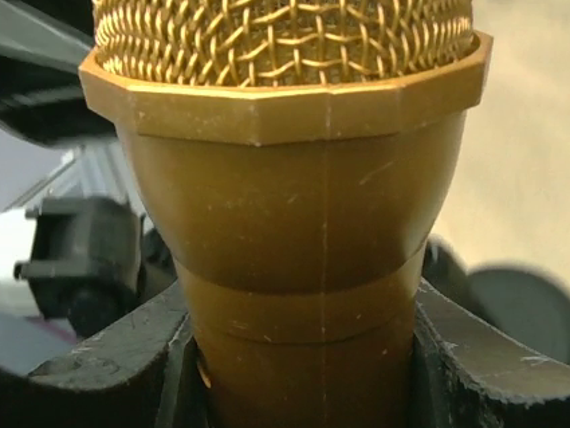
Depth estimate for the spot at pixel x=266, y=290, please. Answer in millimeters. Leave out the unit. 72
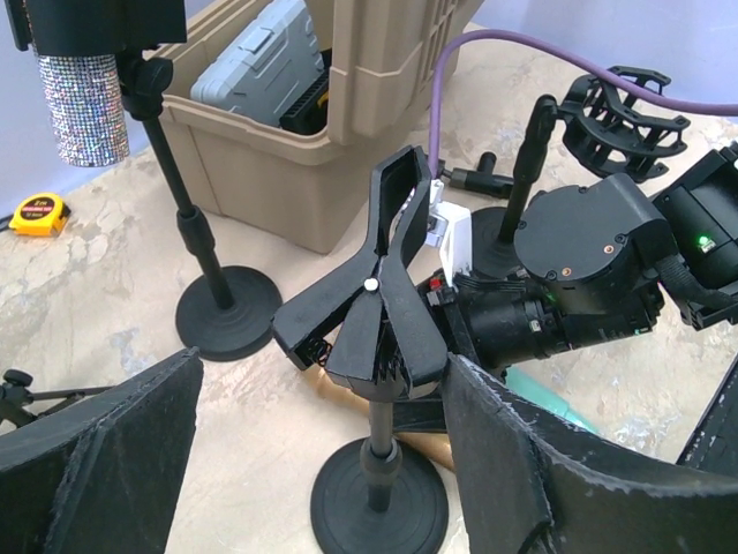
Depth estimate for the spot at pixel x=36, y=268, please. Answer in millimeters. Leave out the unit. 550
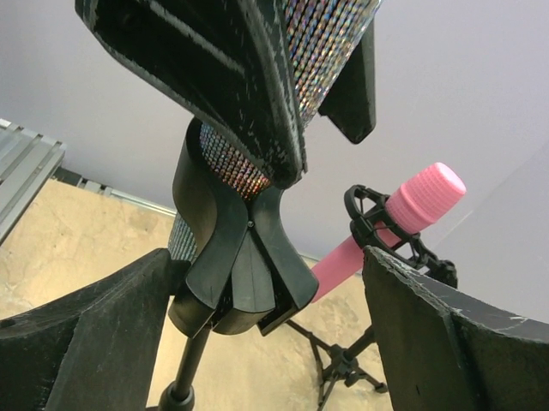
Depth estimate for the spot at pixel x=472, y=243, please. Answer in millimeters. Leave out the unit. 727
